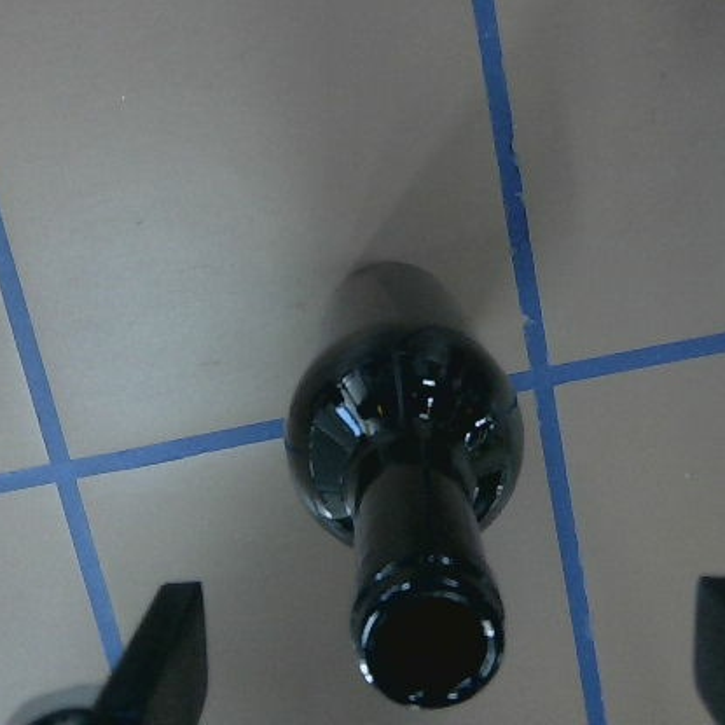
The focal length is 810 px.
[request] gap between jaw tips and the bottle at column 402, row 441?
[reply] roughly 5.8 cm
